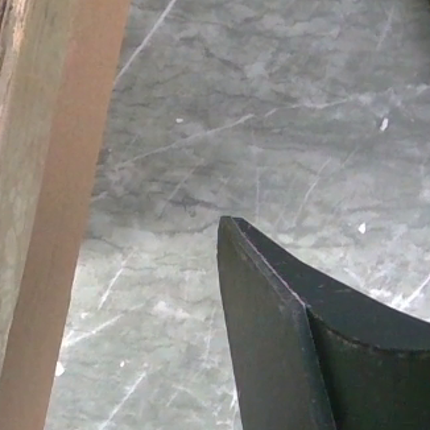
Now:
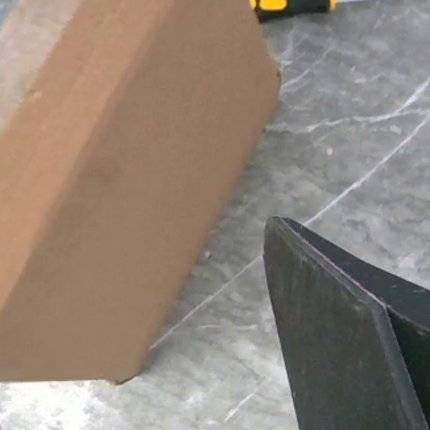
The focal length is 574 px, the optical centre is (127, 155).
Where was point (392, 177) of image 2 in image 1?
out of view
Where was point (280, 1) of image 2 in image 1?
out of view
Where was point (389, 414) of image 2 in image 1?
on the gripper
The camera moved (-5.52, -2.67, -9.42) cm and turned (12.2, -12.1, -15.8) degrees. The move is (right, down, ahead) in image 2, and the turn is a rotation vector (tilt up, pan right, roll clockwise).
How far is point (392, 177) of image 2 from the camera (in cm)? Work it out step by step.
In image 1: out of view, so can't triangulate
Depth by eye ≈ 45.4 cm
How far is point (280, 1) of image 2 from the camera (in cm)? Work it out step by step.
In image 1: out of view, so can't triangulate
Depth by eye ≈ 48.9 cm
